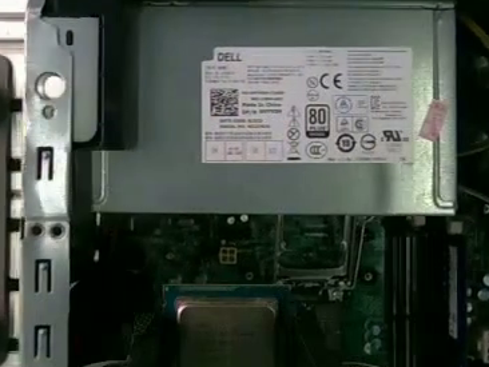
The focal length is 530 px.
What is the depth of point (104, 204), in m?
0.193
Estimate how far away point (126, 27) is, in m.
0.191
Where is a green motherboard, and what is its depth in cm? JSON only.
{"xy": [225, 258], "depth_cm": 32.5}
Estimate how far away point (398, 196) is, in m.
0.192
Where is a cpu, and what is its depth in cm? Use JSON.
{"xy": [225, 350], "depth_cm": 14.9}
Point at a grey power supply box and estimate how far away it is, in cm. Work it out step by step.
Position in the image: (278, 107)
Edge pixels: (137, 104), (455, 106)
Size in the image = √((455 - 137)² + (106 - 104)²) = 318 px
Real size ≈ 11.6 cm
Distance = focal length × real size / size in the image = 530 × 11.6 / 318 = 19.3 cm
